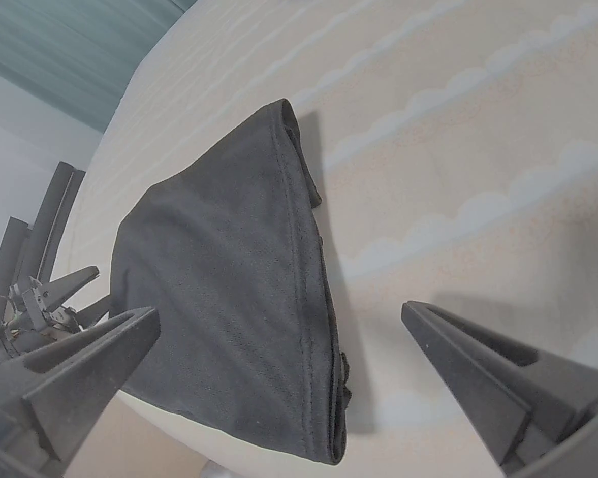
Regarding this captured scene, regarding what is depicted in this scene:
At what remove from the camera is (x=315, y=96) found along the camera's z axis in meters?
0.199

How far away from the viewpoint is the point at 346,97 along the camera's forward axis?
179 millimetres

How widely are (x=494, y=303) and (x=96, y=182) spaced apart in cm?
90.8

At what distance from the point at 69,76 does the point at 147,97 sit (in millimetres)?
1826

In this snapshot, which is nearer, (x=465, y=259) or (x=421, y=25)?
(x=465, y=259)

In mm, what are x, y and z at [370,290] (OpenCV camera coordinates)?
(37, 28, 139)

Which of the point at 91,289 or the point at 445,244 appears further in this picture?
the point at 91,289

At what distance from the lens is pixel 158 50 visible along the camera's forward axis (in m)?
0.875

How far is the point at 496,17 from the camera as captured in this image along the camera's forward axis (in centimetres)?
11.4

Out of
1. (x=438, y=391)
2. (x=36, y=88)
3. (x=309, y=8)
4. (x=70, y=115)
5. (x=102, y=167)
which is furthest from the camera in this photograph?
(x=70, y=115)

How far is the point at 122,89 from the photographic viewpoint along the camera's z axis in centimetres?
161.7

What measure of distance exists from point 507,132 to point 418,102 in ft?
0.189

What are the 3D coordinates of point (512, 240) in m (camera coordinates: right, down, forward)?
(0.096, 0.005, 0.103)

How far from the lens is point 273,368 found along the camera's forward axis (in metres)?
0.146

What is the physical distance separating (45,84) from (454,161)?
9.213ft

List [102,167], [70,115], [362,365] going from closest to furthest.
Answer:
[362,365] < [102,167] < [70,115]

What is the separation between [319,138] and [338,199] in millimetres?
54

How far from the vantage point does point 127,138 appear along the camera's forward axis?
566 millimetres

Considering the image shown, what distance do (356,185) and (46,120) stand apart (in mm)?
2863

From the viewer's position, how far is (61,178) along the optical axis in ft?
5.778

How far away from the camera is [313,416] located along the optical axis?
12.0 centimetres

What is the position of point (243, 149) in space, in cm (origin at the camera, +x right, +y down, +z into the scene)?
(-4.0, -6.5, 18.3)
